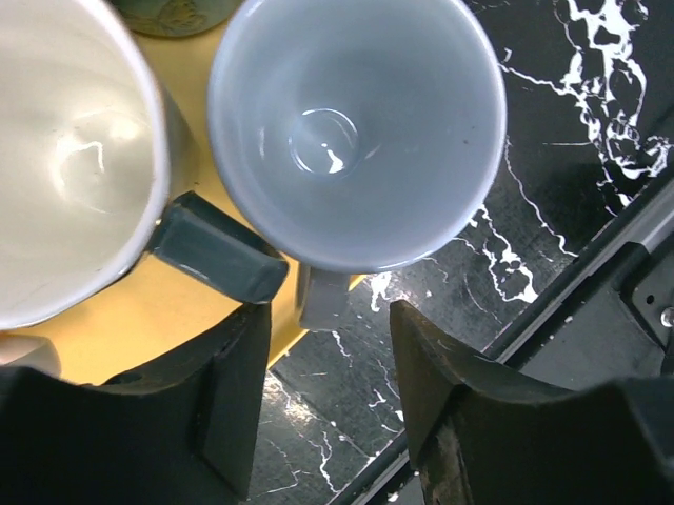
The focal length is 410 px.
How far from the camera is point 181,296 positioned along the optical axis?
20.5cm

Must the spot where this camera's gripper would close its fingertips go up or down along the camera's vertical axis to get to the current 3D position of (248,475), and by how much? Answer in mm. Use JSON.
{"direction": "down", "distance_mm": 40}

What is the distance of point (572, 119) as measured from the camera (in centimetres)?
23.4

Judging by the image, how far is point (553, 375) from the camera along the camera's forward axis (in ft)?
0.854

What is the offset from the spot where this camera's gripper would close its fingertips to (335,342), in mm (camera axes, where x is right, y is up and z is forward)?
(0, -29, 79)

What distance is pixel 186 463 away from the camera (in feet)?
0.216

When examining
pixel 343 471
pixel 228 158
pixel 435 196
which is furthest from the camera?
pixel 343 471

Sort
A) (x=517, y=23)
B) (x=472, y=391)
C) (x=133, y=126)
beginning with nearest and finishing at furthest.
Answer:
(x=472, y=391), (x=133, y=126), (x=517, y=23)

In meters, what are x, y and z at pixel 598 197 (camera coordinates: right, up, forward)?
(0.158, 0.036, 0.247)

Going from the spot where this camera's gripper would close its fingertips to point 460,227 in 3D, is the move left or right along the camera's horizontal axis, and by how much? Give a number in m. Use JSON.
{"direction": "right", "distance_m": 0.039}

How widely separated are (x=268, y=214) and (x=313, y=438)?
169 millimetres

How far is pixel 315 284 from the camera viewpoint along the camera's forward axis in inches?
5.07

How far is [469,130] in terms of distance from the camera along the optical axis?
0.418ft

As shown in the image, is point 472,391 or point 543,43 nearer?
point 472,391

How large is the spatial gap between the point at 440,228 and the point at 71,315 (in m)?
0.179

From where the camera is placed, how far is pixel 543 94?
228mm

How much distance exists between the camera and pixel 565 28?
0.734ft

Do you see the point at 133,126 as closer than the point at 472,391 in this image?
No

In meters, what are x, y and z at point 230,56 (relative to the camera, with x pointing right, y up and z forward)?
(-0.027, 0.051, 0.103)

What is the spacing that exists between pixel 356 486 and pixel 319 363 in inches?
3.39

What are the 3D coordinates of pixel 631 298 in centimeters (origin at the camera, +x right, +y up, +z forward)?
(18.4, -2.6, 25.5)

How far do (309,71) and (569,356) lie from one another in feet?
0.766

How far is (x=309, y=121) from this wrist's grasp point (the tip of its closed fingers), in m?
0.087

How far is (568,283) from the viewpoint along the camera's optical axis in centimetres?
25.5

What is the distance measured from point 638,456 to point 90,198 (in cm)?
20.9

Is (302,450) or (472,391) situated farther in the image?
(302,450)

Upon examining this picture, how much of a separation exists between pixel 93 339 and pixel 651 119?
1.103 ft
